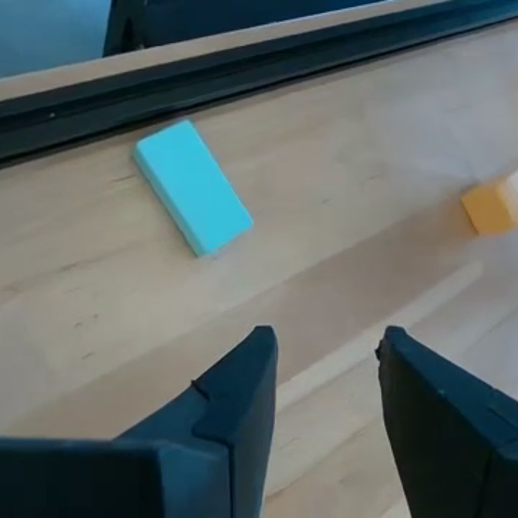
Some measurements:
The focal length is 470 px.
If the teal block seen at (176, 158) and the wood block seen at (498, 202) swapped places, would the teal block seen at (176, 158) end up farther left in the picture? no
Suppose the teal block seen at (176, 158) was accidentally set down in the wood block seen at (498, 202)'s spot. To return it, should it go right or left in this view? left
